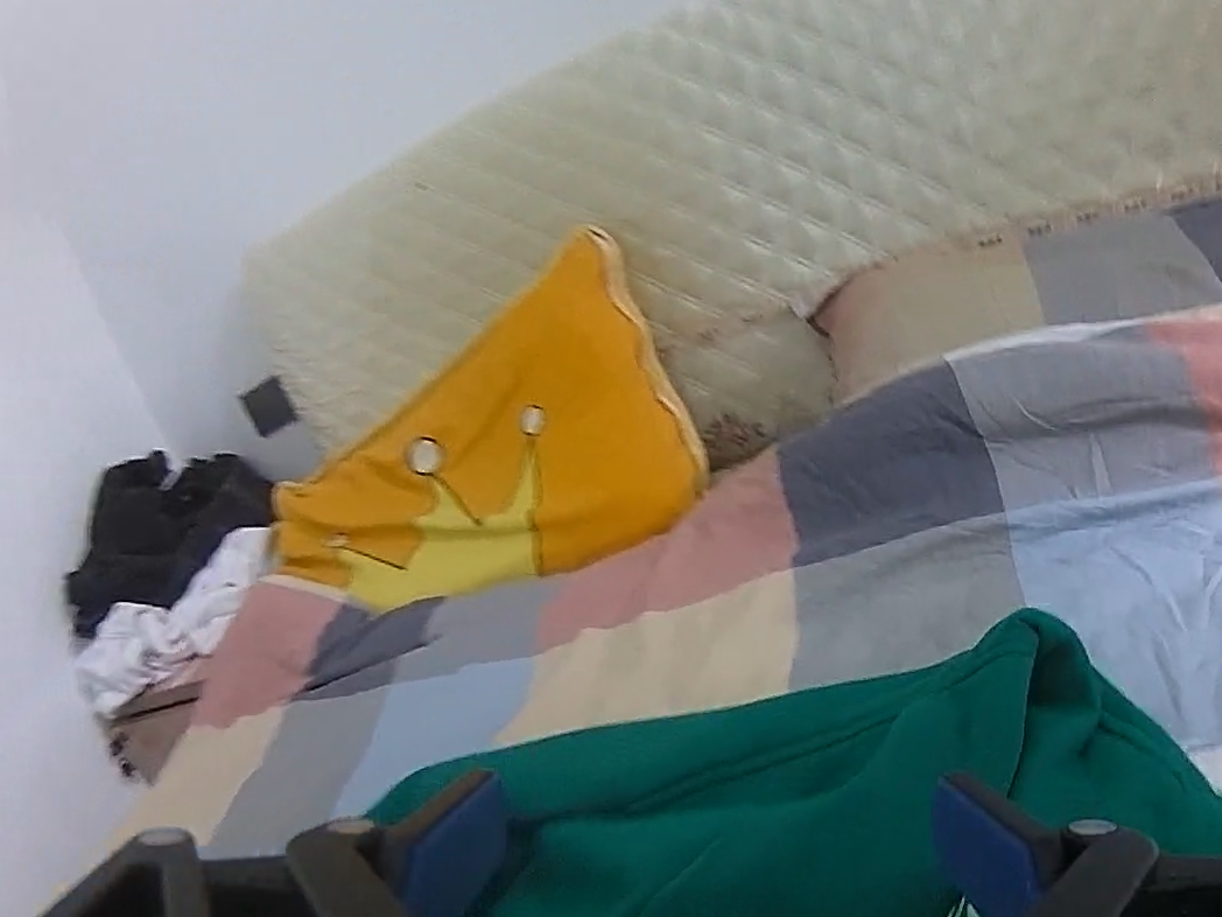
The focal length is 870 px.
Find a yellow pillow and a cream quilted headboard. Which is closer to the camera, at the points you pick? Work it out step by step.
Yellow pillow: at (552, 448), depth ~ 93.2 cm
Cream quilted headboard: at (1051, 58), depth ~ 76.8 cm
Compare the depths: 76.8 < 93.2
Answer: cream quilted headboard
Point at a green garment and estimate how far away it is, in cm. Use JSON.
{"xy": [720, 865], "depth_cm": 34.3}
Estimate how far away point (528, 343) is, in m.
0.95
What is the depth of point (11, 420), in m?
1.12
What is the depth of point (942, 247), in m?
0.88
